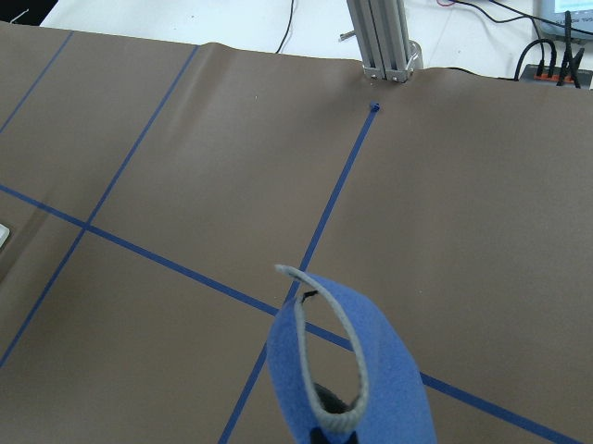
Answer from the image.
Question: Is the camera closer to the surface at (506, 243) than to the surface at (260, 227)? Answer in JSON.
Answer: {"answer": true}

Question: Find the depth of the surface at (271, 167). Answer in centimetres. Answer in JSON.
Answer: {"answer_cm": 64.3}

Question: Please estimate how far the surface at (562, 384) lies from the surface at (450, 72). Answer in centimetres. Answer in JSON.
Answer: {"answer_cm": 41.6}

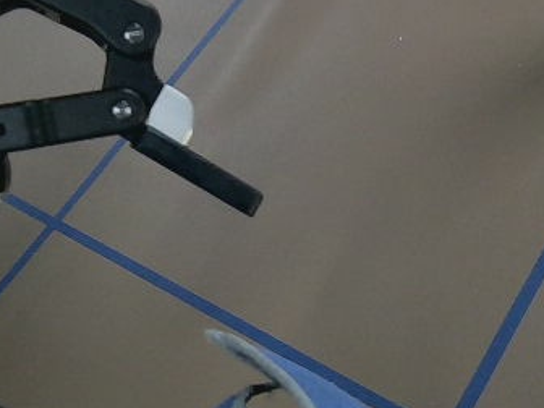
Question: Is the camera closer to the surface at (439, 379) than to the surface at (484, 10)? Answer in JSON.
Answer: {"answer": true}

Question: Find the depth of the surface at (267, 162). Answer in centimetres. Answer in JSON.
Answer: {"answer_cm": 66.0}

Question: Please estimate how far the surface at (439, 379) lies from the surface at (357, 41). Answer in centimetres. Answer in JSON.
Answer: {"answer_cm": 34.3}

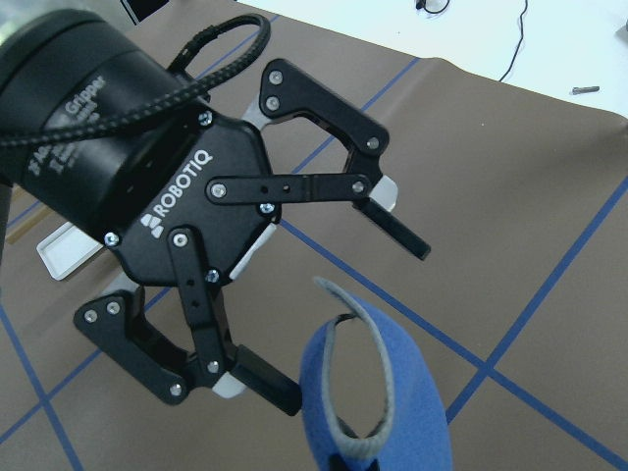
Question: Is the camera closer to the surface at (197, 145) than to the surface at (491, 391)? Answer in JSON.
Answer: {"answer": true}

Question: Find the depth of the surface at (201, 92). Answer in centimetres. Answer in JSON.
Answer: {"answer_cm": 18.1}

Question: Please estimate how far the surface at (201, 92) lies from the surface at (491, 391). Answer in centimetres. Answer in JSON.
Answer: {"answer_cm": 42.5}

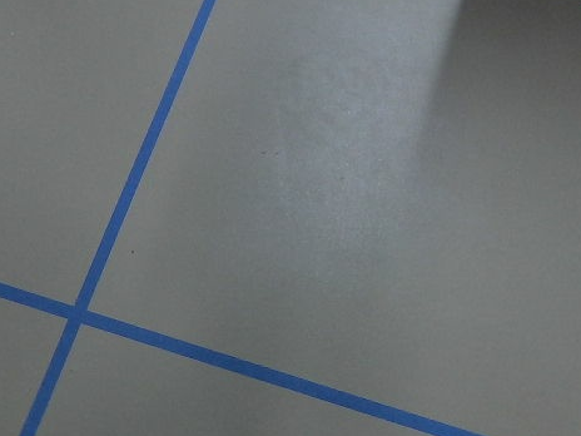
Question: Find the depth of the surface at (58, 322). Answer in centimetres. Answer in JSON.
Answer: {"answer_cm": 40.9}

Question: Please estimate how far the surface at (473, 214) lies from the surface at (79, 160). Answer in centimetres. Answer in JSON.
Answer: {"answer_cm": 31.5}

